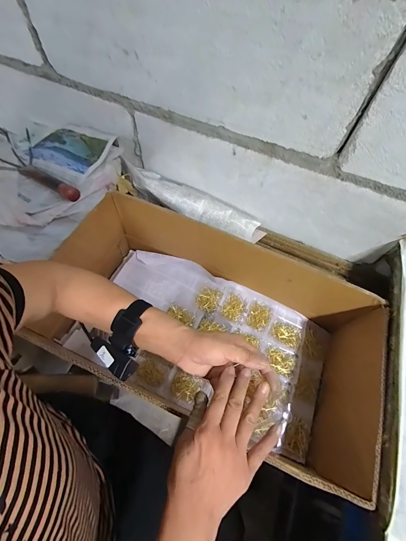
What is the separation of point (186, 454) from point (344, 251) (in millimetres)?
523

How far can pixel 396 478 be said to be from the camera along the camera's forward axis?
31.7cm

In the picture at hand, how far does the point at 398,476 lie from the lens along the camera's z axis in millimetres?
317

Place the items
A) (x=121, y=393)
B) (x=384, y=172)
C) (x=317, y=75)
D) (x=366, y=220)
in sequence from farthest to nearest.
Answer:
(x=121, y=393) → (x=366, y=220) → (x=384, y=172) → (x=317, y=75)

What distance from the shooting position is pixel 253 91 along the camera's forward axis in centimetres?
39.2

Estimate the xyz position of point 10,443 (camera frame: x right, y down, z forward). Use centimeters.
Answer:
(-16.5, 14.8, 21.2)

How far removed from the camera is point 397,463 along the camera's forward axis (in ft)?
1.062

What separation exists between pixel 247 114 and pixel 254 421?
1.520 ft

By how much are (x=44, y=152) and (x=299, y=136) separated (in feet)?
1.813

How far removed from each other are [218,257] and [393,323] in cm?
35.7

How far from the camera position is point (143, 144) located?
571 mm

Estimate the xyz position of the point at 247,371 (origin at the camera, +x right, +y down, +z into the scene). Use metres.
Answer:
(0.058, 0.133, 0.324)

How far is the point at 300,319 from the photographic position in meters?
0.630

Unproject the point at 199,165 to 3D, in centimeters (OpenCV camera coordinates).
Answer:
(-0.7, -23.7, 55.7)

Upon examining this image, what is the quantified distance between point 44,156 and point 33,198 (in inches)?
4.87

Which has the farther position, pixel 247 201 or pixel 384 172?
pixel 247 201

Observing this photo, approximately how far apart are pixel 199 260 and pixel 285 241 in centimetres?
21.9

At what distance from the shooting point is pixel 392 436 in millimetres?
344

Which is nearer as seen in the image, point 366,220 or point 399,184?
point 399,184

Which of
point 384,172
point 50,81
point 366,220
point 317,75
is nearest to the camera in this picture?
point 317,75

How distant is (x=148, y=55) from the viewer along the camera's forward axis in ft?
1.383

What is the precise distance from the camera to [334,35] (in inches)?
12.07

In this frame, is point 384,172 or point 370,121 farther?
point 384,172
